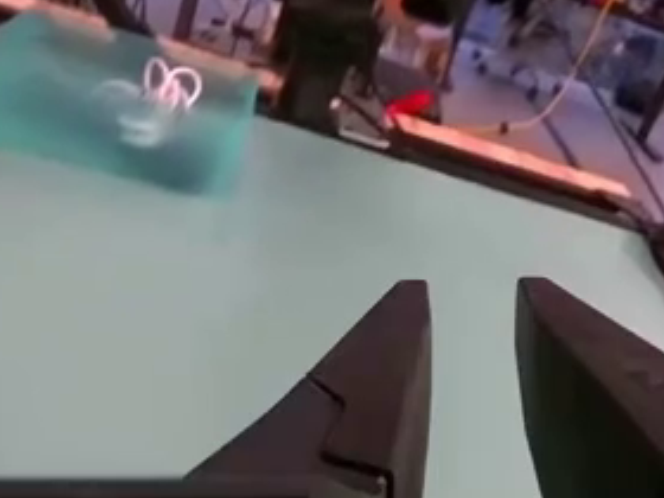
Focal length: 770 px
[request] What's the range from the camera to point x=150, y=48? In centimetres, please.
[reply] 63.3 cm
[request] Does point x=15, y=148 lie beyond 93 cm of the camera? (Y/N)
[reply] N
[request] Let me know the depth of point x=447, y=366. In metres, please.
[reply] 0.469 m
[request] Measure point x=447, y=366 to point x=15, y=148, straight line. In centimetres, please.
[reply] 32.6 cm
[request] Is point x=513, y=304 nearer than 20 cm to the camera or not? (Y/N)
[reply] N
